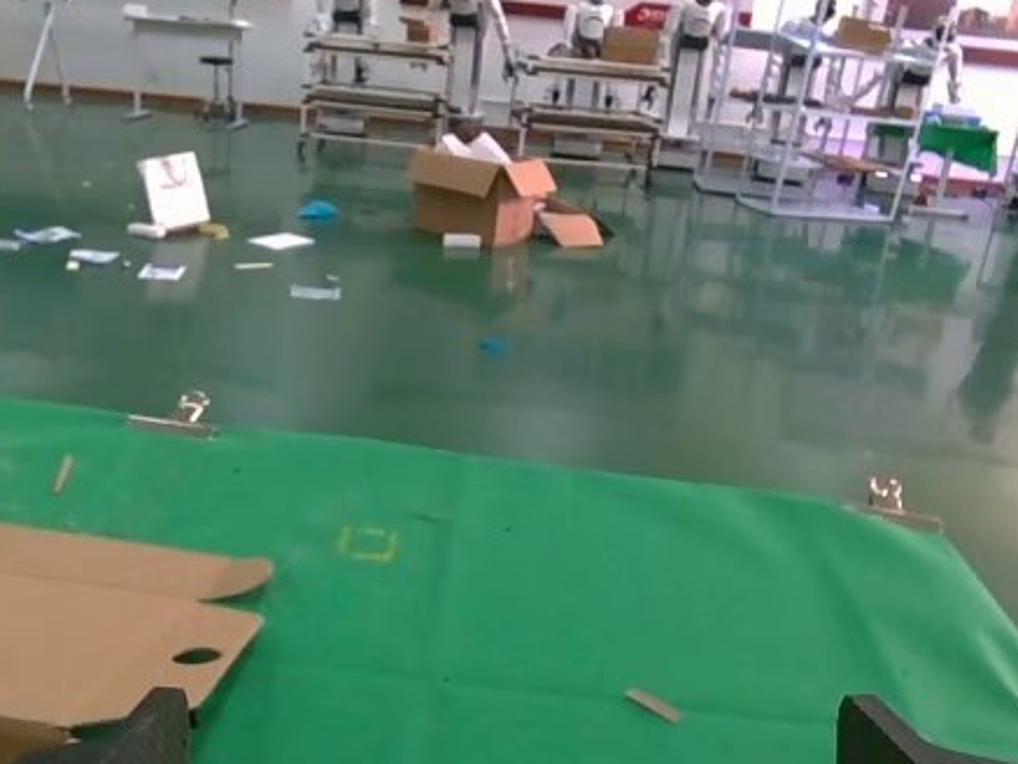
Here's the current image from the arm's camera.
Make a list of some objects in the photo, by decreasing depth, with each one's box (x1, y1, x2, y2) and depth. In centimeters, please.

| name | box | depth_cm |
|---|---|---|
| white desk | [123, 2, 252, 128] | 604.2 |
| metal rack | [298, 33, 452, 158] | 602.0 |
| metal rack | [510, 56, 669, 184] | 593.7 |
| brown cardboard box | [601, 26, 662, 65] | 582.3 |
| metal rack | [736, 19, 941, 224] | 541.3 |
| brown cardboard box | [834, 16, 892, 54] | 536.2 |
| brown cardboard box | [408, 149, 557, 247] | 419.5 |
| metal binder clip | [128, 391, 214, 438] | 79.3 |

